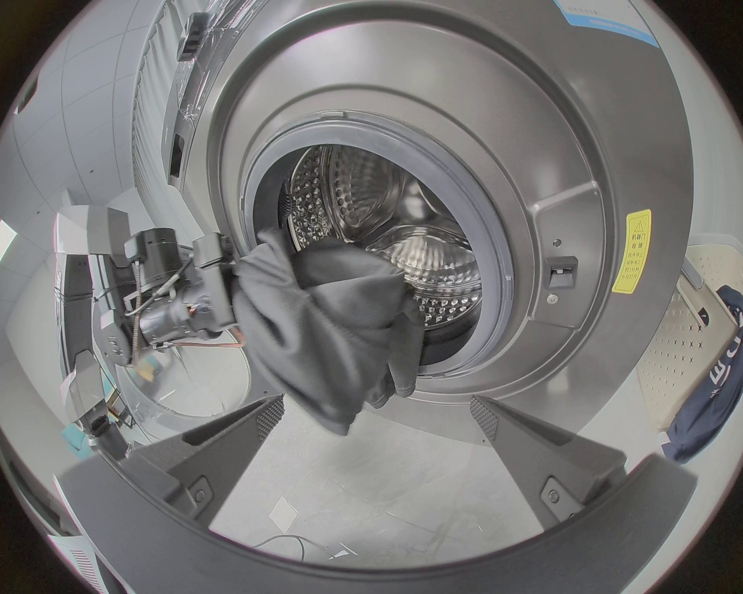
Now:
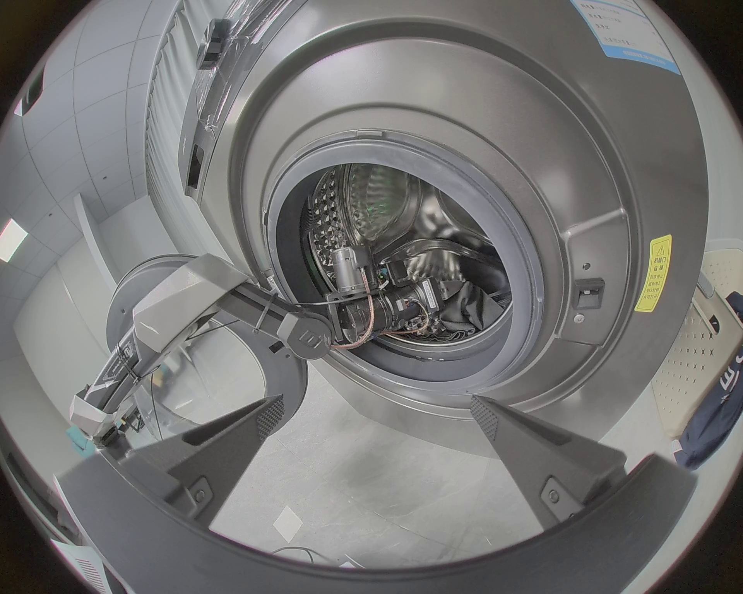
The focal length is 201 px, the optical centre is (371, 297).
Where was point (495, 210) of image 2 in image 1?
[457, 185]
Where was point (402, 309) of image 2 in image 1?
moved
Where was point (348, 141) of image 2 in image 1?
[314, 124]
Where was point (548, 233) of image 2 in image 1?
[514, 208]
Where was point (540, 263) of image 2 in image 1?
[507, 239]
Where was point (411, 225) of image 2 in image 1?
[394, 211]
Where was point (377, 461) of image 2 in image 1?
[363, 447]
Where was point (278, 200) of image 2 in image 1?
[253, 183]
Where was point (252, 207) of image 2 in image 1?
[230, 191]
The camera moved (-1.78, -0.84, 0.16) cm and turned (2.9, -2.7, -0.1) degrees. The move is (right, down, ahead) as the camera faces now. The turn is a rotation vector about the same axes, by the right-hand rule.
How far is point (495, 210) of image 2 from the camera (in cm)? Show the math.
In image 1: (457, 185)
Lens distortion: too large to triangulate
Estimated depth ≈ 9.7 cm
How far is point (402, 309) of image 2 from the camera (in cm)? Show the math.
In image 1: it moved, so can't triangulate
Estimated depth ≈ 27.2 cm
